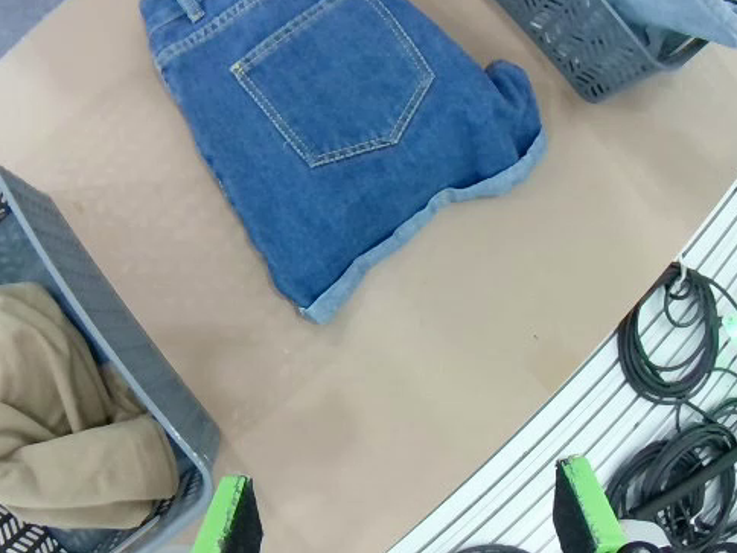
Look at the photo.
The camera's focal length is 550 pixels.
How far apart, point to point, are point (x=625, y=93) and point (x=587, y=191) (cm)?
12.2 cm
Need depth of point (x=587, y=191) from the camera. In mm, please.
493 mm
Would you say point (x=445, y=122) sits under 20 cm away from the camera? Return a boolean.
False
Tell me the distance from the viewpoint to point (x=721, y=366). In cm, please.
66.4 cm
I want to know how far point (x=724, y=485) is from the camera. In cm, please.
64.1 cm
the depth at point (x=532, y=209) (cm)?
48.5 cm
